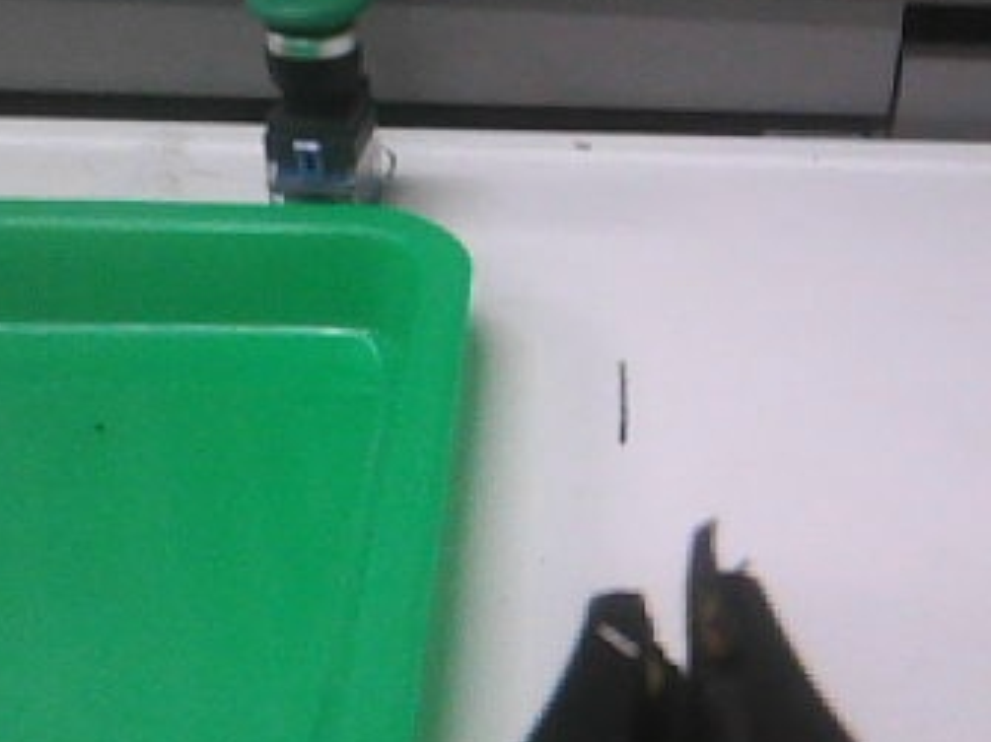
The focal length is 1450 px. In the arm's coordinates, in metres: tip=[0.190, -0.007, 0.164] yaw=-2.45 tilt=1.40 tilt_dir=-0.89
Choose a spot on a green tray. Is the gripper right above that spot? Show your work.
Green tray: at (81, 480)
Where the gripper would land: below the image
Offset right in the image ≈ -0.144 m
Offset up in the image ≈ 0.205 m
Image right, in the arm's axes = (cos(yaw), sin(yaw)) = (cos(-2.45), sin(-2.45)) = (-0.770, -0.638)
Image up, in the arm's axes = (-sin(yaw), cos(yaw)) = (0.638, -0.770)
Move = offset right × image right + offset up × image up = -0.144 × (-0.770, -0.638) + 0.205 × (0.638, -0.770) = (0.242, -0.066) m
Target = tip + move = (0.190, -0.007) + (0.242, -0.066) = (0.432, -0.073) m
Length of the move = √(0.242² + (-0.066)²) = 0.251 m
Lined up (within 0.02 m)? 0.251 ≥ 0.02, so no
